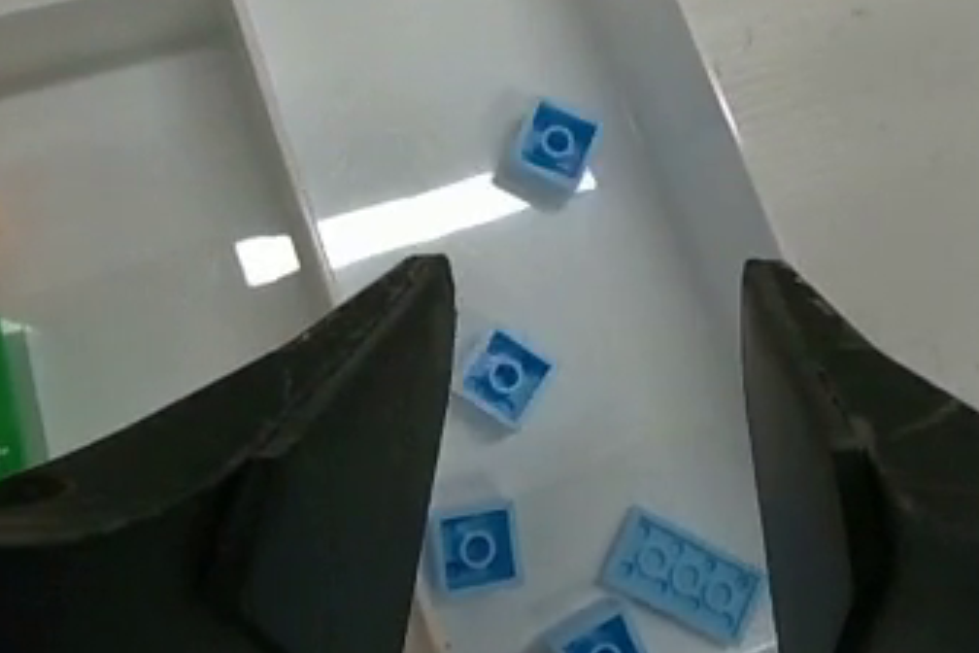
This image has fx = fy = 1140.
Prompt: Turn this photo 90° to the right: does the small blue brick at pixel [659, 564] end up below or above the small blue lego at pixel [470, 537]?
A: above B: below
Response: B

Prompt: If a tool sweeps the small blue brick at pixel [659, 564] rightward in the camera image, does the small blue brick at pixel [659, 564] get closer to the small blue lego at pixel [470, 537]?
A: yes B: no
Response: B

